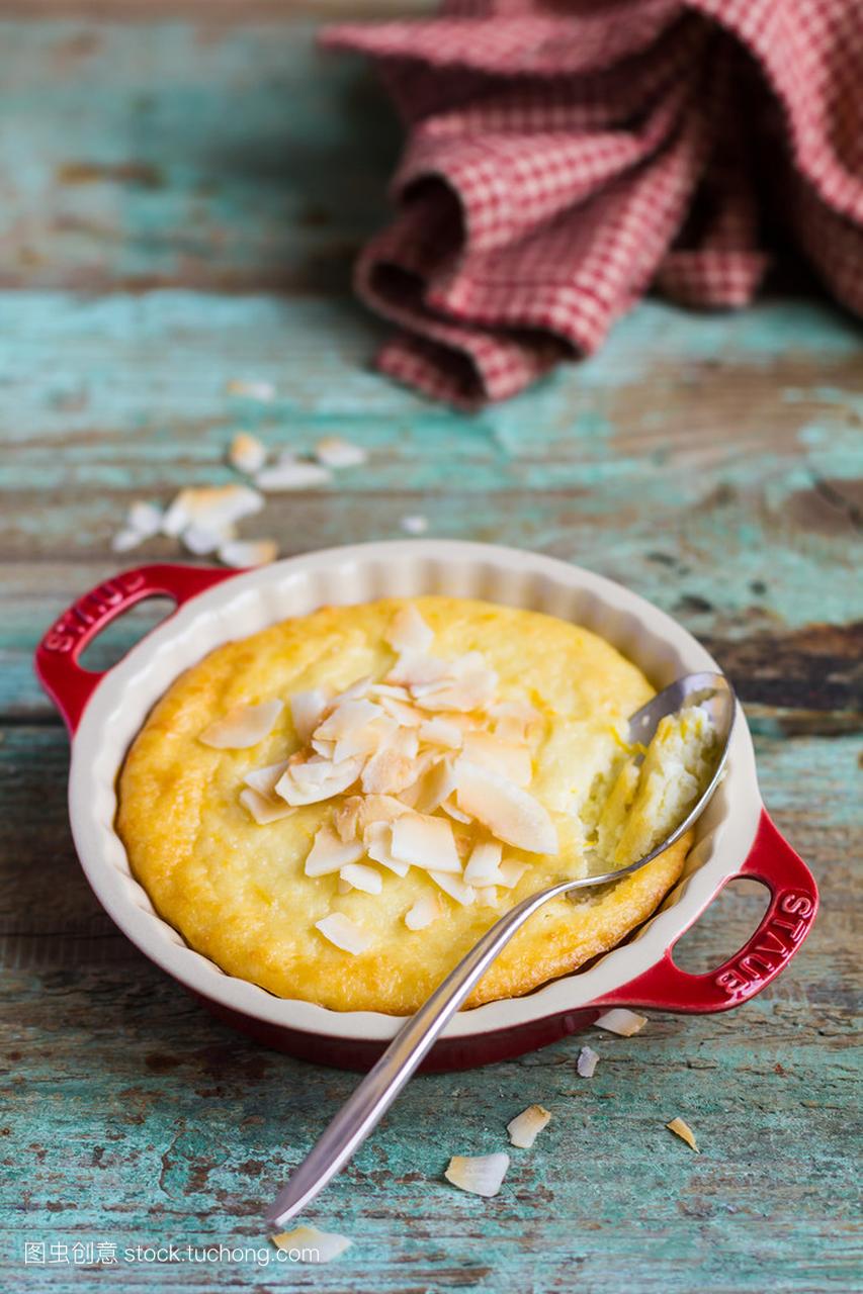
How far are the surface at x=726, y=990 and the surface at x=608, y=760 from each other? Use a full sentence.

Between the surface at x=726, y=990 and the surface at x=608, y=760, the distance is 7.3 cm.

How far does the metal spoon at x=481, y=960 lie from the point of view of this shot? Use a full sentence.

In camera coordinates, the metal spoon at x=481, y=960 has a depth of 38.7 cm.

The red dish handle at x=752, y=954 is how far from the camera? Use a full sentence.

The red dish handle at x=752, y=954 lies at roughly 39.6 cm from the camera.

Say the depth of the toasted coconut flake at x=504, y=809. Use a full sentence.

From the viewpoint of this photo, the toasted coconut flake at x=504, y=809 is 41.9 cm away.

Camera-to-surface at x=608, y=760 range? Use a full sentence.

From the viewpoint of this photo, the surface at x=608, y=760 is 44.5 cm away.

Give the 3D distance separating the toasted coconut flake at x=504, y=809 and the red dish handle at x=752, y=954. Use a full sentence.

Going straight from the toasted coconut flake at x=504, y=809 to the red dish handle at x=752, y=954 covers 6.1 cm.

Between the surface at x=811, y=980 and the metal spoon at x=481, y=960, how far is it? Use a full sentence.

Measured in 3D, the distance from the metal spoon at x=481, y=960 to the surface at x=811, y=980 is 9.3 cm.

